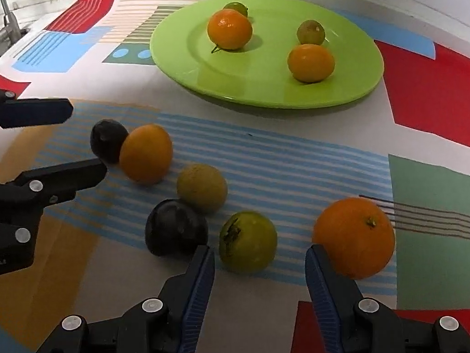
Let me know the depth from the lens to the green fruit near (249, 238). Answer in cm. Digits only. 12
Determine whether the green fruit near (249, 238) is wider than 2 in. Nope.
